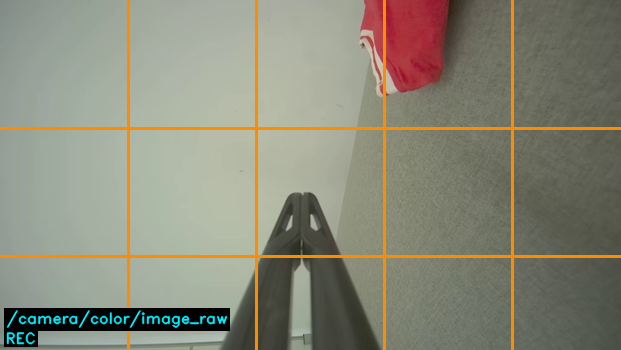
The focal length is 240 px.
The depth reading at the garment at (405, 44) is 16.4 cm.
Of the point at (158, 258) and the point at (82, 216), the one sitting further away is the point at (158, 258).
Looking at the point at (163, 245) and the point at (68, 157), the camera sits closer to the point at (68, 157).
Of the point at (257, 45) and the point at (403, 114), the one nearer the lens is the point at (403, 114).
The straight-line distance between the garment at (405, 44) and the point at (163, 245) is 74.0 cm.
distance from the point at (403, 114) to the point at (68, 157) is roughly 68.6 cm
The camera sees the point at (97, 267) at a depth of 67.1 cm.
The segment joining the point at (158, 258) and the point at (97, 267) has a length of 18.4 cm.
